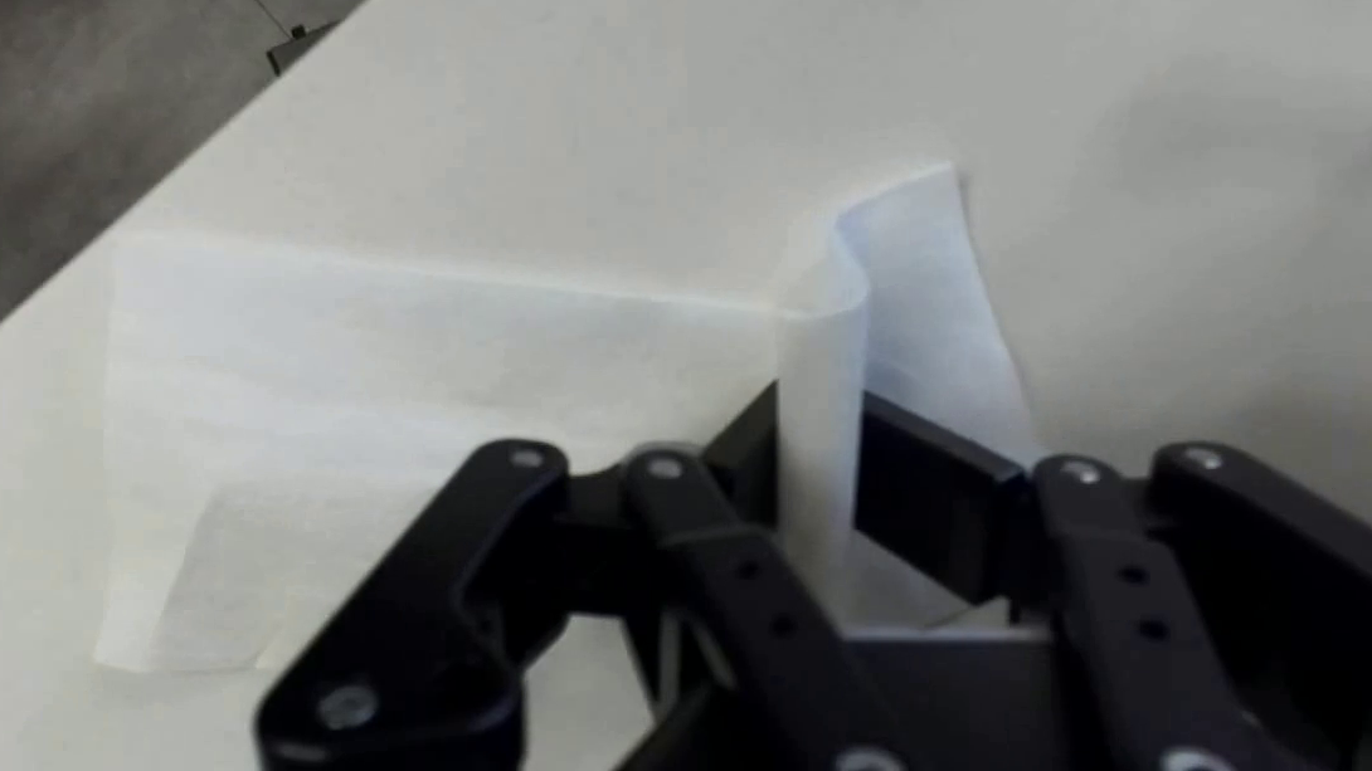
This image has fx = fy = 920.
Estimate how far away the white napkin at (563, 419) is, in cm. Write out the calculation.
Physical size ≈ 17.6 cm
Opposite edges: (106, 451), (1019, 388)
Size in the image = √((1019 - 106)² + (451 - 388)²) = 915 px
Distance = focal length × physical size / size in the image = 920 × 17.6 / 915 = 17.7 cm
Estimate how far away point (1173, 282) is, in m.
0.172
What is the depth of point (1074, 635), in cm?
8.9
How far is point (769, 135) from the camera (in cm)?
17.1
